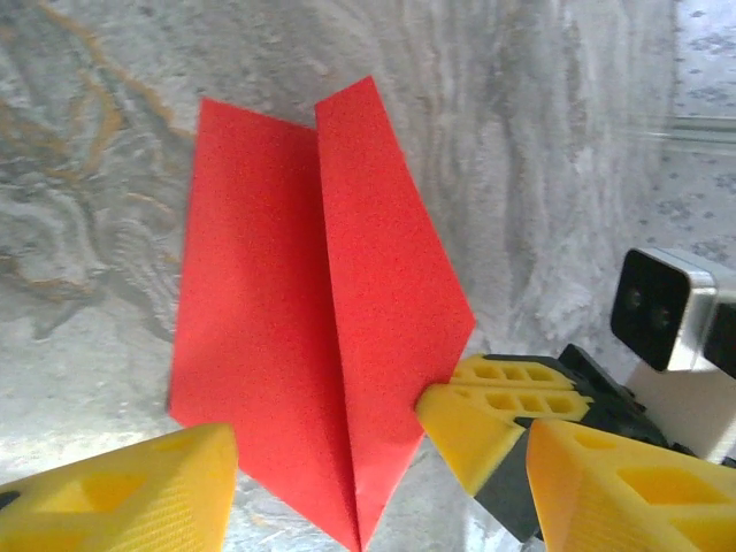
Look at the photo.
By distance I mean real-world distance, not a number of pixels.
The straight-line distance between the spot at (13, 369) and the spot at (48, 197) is 44 millimetres.
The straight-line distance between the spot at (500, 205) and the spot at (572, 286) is 236 millimetres.
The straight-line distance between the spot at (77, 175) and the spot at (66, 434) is 71 millimetres.
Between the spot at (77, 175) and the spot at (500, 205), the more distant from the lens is the spot at (500, 205).
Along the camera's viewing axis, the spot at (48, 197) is 106 millimetres out.
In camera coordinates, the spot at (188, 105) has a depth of 125 millimetres.
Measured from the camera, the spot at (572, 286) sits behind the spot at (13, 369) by 374 millimetres.
